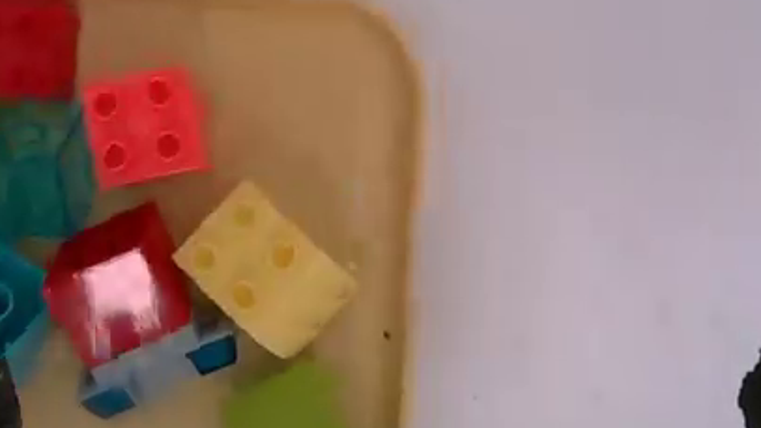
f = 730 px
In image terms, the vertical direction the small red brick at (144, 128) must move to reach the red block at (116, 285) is down.
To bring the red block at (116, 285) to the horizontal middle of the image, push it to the right.
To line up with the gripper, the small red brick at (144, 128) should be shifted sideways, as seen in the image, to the right.
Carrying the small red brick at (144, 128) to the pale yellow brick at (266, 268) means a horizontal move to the right in the frame.
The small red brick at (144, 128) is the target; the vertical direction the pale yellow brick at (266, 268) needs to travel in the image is up.
